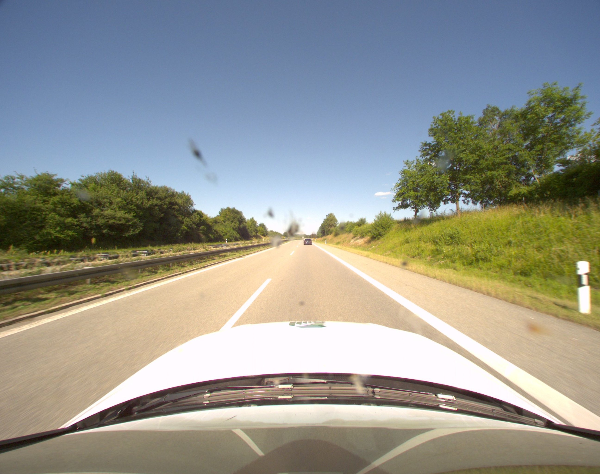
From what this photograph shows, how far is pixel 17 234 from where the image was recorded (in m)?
17.8

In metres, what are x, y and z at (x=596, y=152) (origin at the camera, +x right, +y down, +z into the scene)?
(18.08, -5.10, 13.87)

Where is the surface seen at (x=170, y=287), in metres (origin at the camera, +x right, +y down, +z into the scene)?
(-4.25, 1.64, 7.16)

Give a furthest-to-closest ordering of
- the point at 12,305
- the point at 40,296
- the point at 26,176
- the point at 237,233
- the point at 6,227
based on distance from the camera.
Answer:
the point at 237,233 > the point at 26,176 > the point at 6,227 > the point at 40,296 > the point at 12,305

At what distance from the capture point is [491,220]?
48.8 ft

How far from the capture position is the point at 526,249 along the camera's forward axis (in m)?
9.77

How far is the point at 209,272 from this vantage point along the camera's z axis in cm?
1030

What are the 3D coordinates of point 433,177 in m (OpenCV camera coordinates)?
(11.90, -5.29, 20.66)

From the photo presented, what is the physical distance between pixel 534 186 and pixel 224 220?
70485 mm

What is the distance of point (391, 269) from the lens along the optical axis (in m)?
10.1

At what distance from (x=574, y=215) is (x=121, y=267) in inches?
731

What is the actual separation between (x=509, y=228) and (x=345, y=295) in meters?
12.5

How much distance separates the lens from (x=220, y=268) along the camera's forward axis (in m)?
11.8

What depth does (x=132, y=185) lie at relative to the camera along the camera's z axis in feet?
105

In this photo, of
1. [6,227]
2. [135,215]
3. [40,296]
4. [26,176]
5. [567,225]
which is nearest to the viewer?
[40,296]

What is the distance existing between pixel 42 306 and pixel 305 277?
691cm

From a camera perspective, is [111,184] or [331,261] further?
[111,184]

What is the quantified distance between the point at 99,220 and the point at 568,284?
34.9 metres

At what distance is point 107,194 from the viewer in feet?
88.3

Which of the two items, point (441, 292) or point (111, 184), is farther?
point (111, 184)

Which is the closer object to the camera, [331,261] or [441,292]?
[441,292]

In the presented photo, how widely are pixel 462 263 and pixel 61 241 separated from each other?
31.9 m

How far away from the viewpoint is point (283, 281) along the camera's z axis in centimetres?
801
